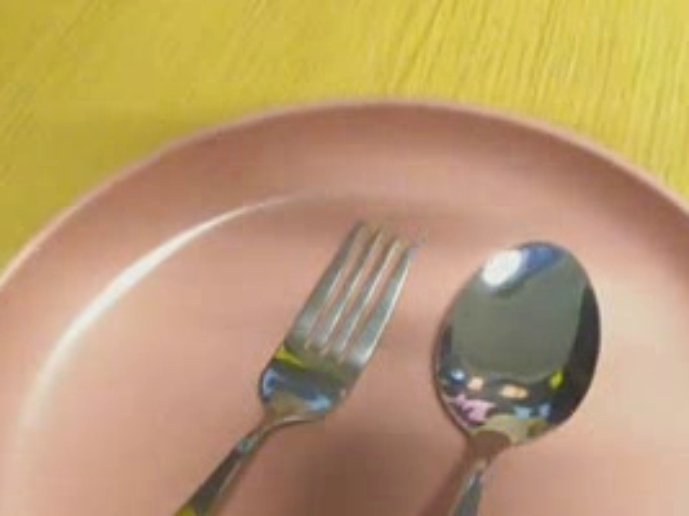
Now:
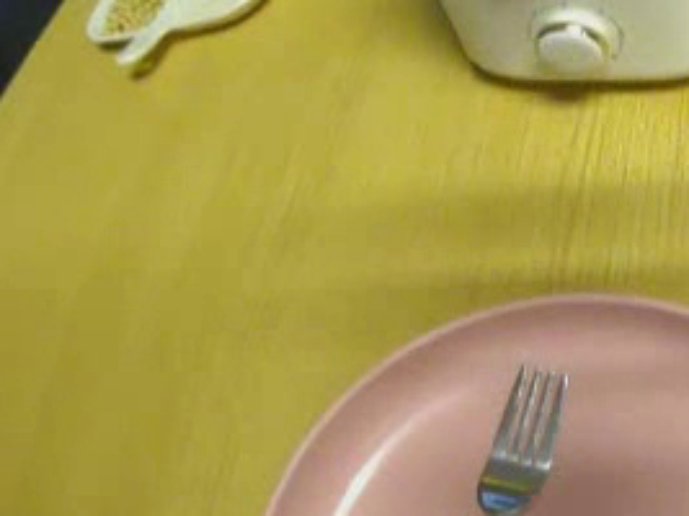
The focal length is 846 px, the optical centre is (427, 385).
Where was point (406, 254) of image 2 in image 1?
[202, 79]
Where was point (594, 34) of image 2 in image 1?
out of view
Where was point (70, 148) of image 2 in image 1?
out of view
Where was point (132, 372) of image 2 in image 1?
out of view
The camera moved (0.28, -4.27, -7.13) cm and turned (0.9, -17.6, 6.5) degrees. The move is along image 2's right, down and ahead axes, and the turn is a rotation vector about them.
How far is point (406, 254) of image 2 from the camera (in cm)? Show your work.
Match in image 1: (202, 79)
Lens distortion: too large to triangulate
Depth ≈ 32.8 cm
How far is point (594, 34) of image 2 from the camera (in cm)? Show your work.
Match in image 1: out of view, so can't triangulate
Depth ≈ 28.4 cm
